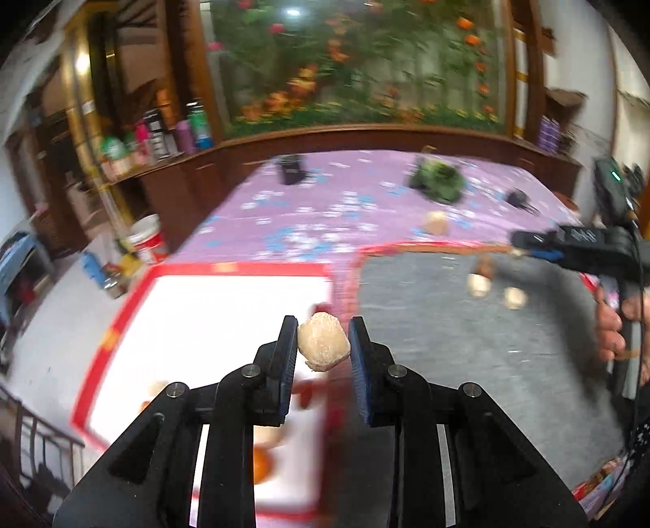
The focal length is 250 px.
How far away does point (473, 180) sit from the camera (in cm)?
51.9

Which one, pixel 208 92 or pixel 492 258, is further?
pixel 208 92

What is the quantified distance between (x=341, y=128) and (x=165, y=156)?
120.3cm

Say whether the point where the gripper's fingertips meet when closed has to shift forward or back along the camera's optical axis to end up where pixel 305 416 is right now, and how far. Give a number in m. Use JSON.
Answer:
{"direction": "forward", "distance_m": 0.050}

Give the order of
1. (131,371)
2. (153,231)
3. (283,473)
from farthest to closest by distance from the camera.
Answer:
1. (153,231)
2. (131,371)
3. (283,473)

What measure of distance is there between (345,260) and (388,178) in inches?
12.47

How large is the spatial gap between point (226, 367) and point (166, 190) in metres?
1.58

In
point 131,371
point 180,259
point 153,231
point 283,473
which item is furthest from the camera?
point 153,231

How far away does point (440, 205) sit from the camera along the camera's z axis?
435 millimetres

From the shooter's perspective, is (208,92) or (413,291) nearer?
(413,291)

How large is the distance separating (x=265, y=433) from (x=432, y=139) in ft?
4.85

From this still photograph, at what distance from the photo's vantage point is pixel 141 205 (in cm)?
172.4

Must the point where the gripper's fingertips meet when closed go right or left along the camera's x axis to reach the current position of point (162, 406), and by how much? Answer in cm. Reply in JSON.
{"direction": "left", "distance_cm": 4.7}

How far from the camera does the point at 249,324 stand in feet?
0.86

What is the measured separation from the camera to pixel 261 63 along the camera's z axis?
104.3 cm

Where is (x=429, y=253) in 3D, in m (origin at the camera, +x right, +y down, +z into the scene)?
(0.145, -0.017, 0.318)

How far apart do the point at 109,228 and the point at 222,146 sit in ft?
4.67

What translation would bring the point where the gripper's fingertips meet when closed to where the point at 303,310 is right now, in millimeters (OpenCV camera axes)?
(-20, 14, 142)

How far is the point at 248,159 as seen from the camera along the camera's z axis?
1.36m

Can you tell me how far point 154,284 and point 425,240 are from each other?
1.353 feet

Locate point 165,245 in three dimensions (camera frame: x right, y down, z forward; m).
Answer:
(-1.221, -0.155, 1.684)

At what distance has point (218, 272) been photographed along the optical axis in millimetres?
314

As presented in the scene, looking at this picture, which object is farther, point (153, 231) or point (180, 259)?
point (153, 231)

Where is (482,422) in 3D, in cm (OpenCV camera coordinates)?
(4.6, 4.5, 5.0)

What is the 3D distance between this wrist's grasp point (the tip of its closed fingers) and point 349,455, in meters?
0.12

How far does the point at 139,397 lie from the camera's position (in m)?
0.18

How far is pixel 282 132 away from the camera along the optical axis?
49.05 inches
